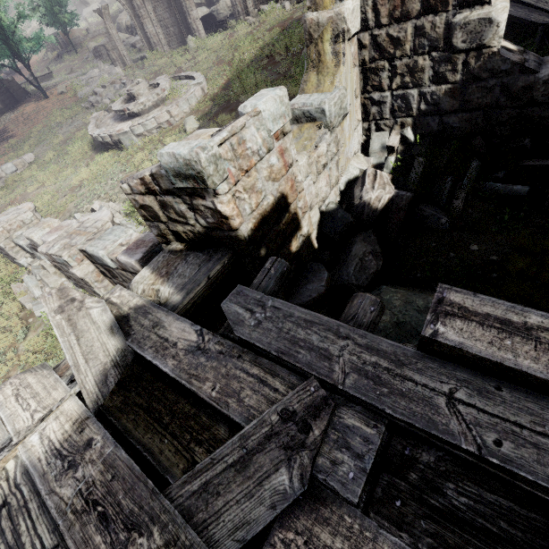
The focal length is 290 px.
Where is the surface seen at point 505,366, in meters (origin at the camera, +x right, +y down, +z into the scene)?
(1.04, 0.41, 1.28)

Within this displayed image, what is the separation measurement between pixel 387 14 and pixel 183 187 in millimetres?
4696

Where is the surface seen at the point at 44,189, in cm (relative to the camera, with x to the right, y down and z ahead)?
(-1085, -403, 1348)

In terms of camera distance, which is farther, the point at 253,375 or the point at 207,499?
the point at 253,375

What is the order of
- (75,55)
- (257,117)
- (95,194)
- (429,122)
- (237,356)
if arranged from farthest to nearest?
(75,55) > (95,194) > (429,122) > (257,117) > (237,356)

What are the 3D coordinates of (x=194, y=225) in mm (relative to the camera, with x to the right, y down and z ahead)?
(-772, -472, 2757)

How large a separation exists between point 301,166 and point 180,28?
26.2 metres

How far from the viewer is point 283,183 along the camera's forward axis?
304cm

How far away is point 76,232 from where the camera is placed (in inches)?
266

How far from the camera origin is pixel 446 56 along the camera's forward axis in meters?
4.49

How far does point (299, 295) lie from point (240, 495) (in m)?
2.46

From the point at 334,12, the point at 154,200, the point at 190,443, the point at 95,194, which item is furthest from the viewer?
the point at 95,194

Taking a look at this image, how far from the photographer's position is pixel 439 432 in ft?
4.08

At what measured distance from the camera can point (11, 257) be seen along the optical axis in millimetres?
9413

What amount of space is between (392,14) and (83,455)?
6.47 meters

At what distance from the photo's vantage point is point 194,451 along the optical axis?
1.49m

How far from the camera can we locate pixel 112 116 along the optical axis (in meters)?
14.6

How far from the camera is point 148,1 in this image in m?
20.9

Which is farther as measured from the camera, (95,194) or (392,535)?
(95,194)

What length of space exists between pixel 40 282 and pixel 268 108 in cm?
881

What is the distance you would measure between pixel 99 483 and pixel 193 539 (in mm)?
611

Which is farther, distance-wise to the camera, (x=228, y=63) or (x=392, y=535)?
(x=228, y=63)

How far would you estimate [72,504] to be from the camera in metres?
1.39
